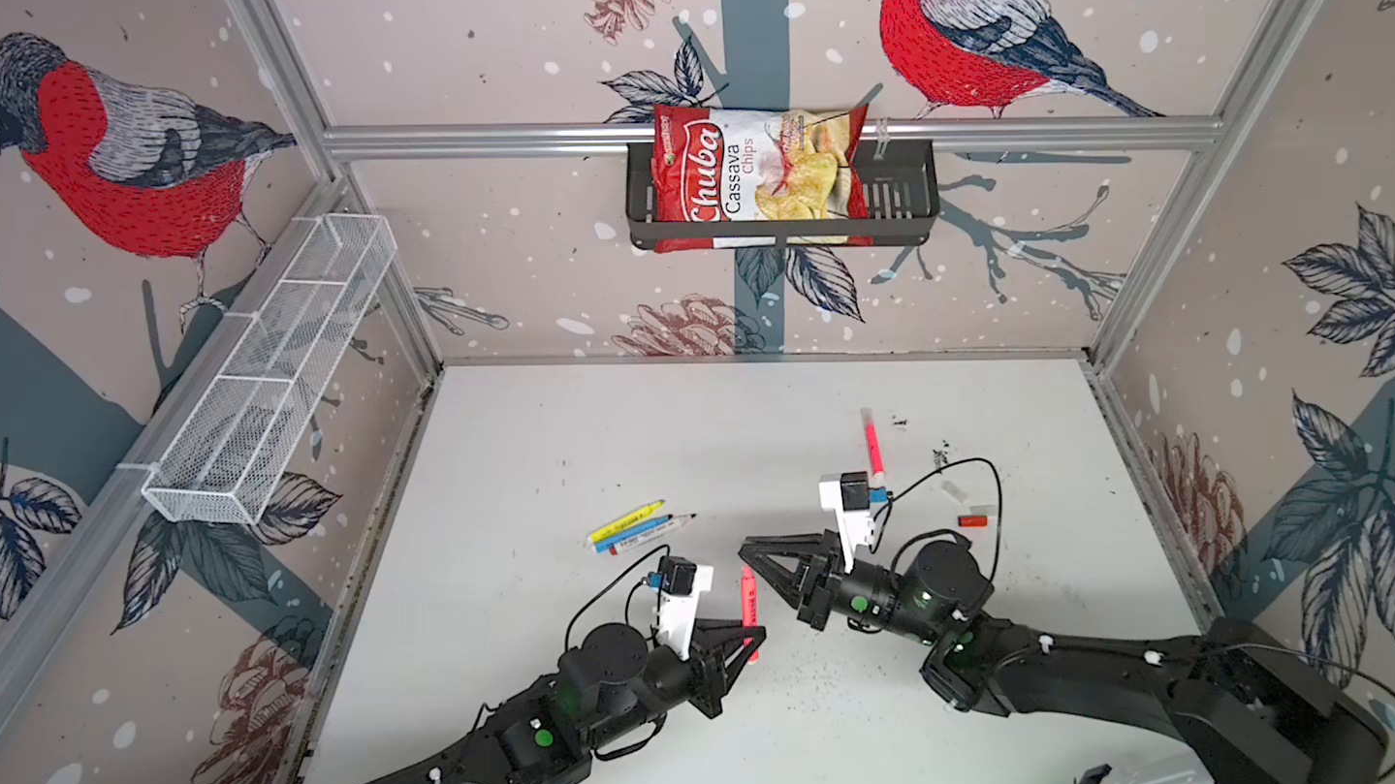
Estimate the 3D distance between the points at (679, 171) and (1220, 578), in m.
0.928
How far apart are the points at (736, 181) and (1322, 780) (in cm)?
78.2
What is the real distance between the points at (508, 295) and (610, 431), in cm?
29.2
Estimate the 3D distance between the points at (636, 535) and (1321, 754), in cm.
74.8
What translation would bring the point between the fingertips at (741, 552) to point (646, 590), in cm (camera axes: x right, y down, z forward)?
-9.1, 2.5, -5.7
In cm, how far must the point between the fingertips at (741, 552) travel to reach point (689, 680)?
13.3
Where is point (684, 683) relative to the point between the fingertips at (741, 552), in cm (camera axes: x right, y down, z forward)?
-5.4, 11.4, -5.5
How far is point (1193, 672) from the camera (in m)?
0.482
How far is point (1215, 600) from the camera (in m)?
0.990
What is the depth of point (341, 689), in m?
0.884
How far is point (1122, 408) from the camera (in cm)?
121.3
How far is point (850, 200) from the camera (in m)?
0.902
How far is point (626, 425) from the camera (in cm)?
113.8
